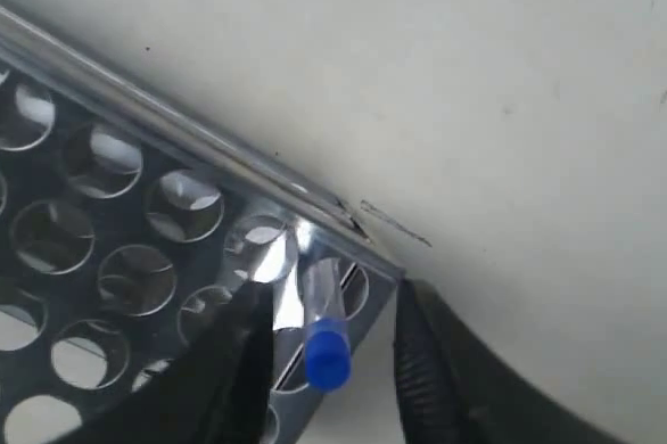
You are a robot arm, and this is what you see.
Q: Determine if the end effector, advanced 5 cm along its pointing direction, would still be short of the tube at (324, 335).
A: no
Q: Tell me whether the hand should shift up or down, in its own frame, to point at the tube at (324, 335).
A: down
